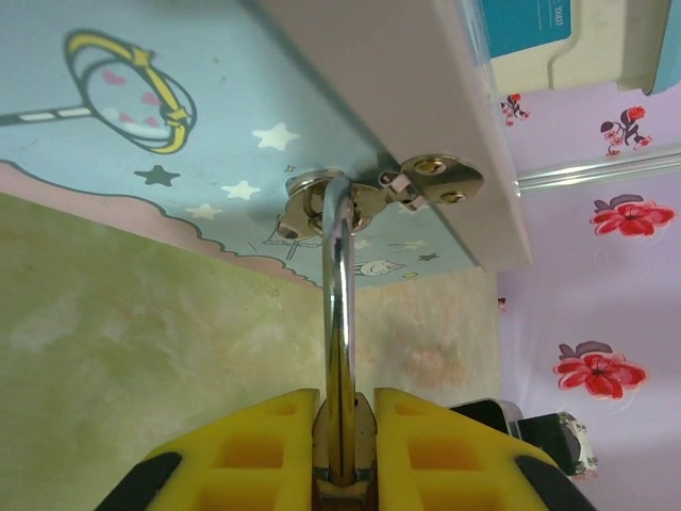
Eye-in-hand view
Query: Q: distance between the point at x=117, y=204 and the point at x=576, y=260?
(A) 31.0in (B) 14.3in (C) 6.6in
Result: A
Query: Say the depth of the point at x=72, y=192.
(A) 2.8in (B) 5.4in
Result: A
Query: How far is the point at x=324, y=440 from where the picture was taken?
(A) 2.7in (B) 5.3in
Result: A
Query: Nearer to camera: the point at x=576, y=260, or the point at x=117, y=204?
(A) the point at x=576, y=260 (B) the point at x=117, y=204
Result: B
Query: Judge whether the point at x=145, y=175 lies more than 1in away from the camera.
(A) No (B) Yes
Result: B
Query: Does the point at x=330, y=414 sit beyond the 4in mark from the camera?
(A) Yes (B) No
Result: B
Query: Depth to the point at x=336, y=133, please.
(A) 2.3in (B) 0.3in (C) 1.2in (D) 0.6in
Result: A
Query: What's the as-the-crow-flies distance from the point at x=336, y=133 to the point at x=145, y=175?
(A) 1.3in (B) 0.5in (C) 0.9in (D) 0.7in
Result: A
